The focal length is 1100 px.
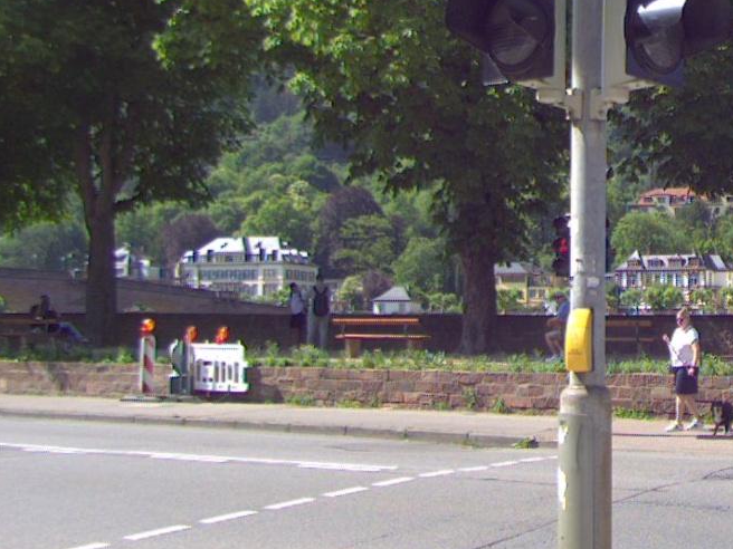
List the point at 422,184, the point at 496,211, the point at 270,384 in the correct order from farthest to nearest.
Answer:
1. the point at 496,211
2. the point at 422,184
3. the point at 270,384

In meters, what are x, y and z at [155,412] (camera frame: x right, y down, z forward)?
(-3.11, 2.07, 18.36)

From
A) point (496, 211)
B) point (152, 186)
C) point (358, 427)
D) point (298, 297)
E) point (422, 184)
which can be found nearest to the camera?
point (358, 427)

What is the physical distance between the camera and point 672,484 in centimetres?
934

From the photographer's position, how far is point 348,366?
2007cm

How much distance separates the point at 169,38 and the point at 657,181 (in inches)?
426

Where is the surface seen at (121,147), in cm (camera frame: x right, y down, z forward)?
(-610, -316, 3142)

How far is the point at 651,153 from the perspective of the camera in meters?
21.6

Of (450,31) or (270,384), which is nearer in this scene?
(450,31)

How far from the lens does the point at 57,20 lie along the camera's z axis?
1072 inches

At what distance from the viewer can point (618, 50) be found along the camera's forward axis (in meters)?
3.06

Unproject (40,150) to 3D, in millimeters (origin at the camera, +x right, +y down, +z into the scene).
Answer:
(-8920, -3387, 35030)

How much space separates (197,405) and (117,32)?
11998 mm

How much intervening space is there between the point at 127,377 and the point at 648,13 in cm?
2079

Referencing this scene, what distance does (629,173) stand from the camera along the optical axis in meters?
21.3

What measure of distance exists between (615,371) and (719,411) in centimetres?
270

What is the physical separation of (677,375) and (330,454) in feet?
19.0

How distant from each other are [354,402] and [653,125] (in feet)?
25.1

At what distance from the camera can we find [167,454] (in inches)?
485

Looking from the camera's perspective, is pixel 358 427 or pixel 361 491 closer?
pixel 361 491

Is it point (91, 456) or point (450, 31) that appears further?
point (91, 456)

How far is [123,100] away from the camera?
102 ft

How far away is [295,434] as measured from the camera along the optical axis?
1483cm
